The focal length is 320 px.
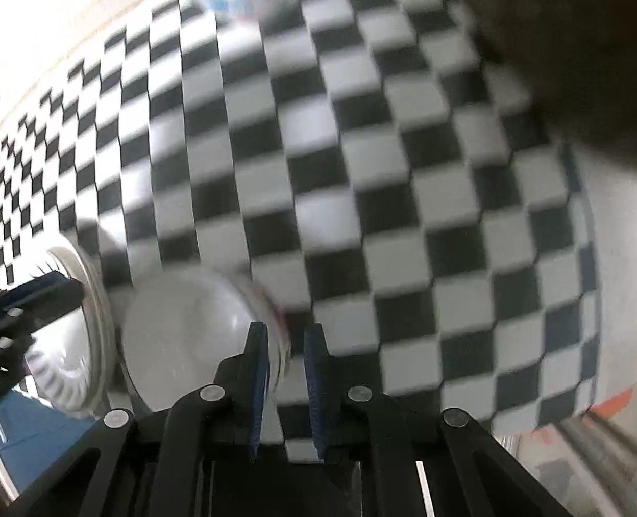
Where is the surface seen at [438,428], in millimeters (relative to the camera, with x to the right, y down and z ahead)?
(32, 44, 69)

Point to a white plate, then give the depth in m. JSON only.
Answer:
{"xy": [77, 340], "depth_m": 0.231}

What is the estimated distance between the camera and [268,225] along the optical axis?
0.227 m

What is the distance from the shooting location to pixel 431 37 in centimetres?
19.7

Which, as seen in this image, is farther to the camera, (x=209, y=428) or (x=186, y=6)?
(x=186, y=6)

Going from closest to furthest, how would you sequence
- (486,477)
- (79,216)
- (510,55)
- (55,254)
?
1. (486,477)
2. (510,55)
3. (55,254)
4. (79,216)

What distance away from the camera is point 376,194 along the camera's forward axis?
211mm

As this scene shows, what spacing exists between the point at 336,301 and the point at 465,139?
149mm

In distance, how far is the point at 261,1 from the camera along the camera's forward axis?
0.598ft

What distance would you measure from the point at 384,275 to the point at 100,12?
482mm

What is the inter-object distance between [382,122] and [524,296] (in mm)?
163

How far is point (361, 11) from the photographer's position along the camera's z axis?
8.19 inches

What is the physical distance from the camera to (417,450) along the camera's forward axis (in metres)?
0.067

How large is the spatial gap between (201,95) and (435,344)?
27.8cm

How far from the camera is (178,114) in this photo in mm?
243

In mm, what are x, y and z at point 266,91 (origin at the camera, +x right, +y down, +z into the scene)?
(-39, -135, 226)

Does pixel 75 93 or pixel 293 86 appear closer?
pixel 293 86

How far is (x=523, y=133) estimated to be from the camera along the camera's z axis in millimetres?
186
